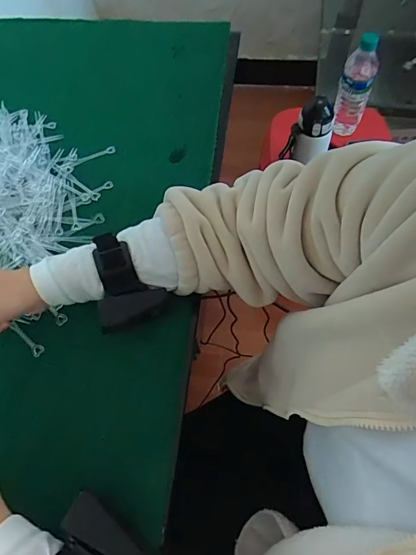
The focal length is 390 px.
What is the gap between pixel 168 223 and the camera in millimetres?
395

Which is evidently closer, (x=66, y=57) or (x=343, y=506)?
(x=343, y=506)

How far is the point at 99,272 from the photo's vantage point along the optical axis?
0.39 metres

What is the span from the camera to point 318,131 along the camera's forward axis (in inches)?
29.57

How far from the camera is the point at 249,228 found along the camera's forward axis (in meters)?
0.35

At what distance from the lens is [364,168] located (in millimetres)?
311

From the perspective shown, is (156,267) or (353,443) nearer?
(353,443)

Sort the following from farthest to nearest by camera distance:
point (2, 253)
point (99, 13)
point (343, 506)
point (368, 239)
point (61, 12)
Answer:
1. point (99, 13)
2. point (61, 12)
3. point (2, 253)
4. point (343, 506)
5. point (368, 239)

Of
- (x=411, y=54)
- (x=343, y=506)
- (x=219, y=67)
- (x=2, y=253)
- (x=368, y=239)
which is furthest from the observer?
(x=411, y=54)

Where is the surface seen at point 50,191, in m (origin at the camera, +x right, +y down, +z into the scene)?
(-0.202, -0.110, 0.506)

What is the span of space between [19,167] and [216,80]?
0.44 meters

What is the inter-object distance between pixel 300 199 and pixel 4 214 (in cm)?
36.3

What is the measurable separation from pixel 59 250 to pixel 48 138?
7.43 inches

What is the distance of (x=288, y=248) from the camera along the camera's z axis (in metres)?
0.35

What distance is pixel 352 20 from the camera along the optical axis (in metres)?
1.29

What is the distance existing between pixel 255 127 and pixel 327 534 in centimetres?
143.5

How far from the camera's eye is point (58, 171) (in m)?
0.53

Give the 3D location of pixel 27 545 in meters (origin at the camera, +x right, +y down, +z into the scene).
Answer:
(-0.132, 0.196, 0.288)

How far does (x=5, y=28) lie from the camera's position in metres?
0.71

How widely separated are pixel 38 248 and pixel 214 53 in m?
0.47

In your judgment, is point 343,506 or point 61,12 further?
point 61,12

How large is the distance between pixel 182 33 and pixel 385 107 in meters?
0.63

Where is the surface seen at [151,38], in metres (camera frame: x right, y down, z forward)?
(-0.097, -0.411, 0.679)
